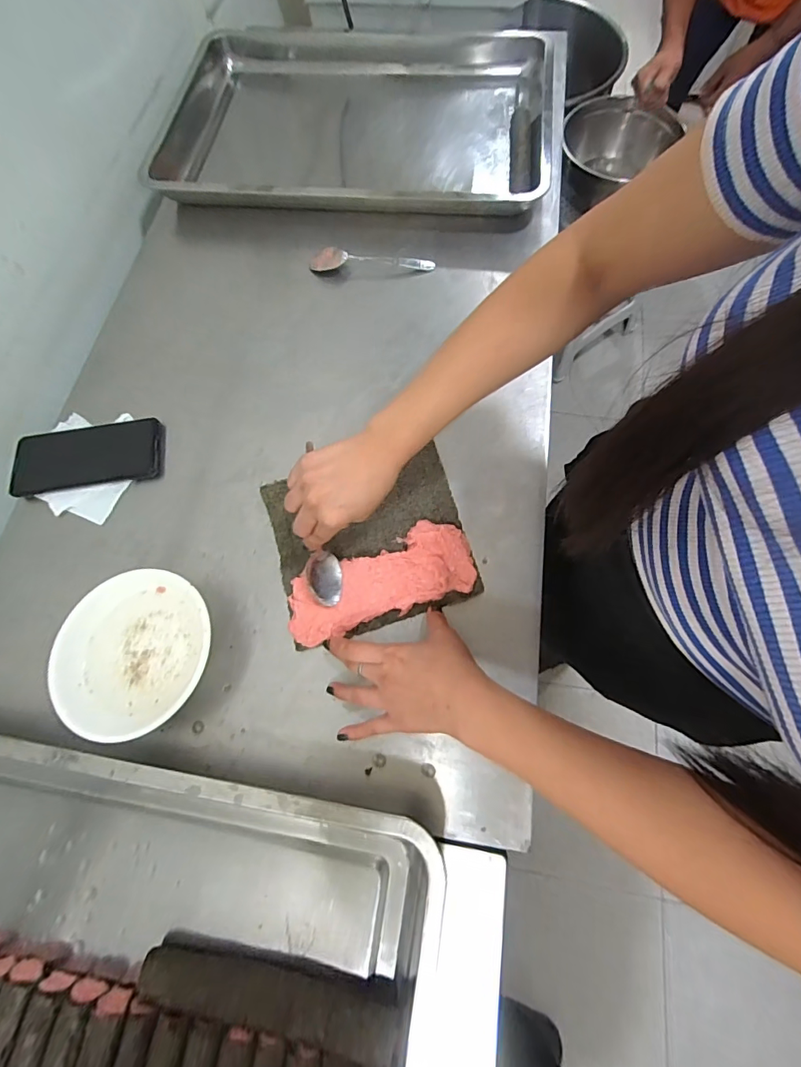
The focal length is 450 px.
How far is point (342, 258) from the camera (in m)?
0.615
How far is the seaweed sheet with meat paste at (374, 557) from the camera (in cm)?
47.5
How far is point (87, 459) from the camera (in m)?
0.528
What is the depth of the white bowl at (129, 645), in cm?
43.5
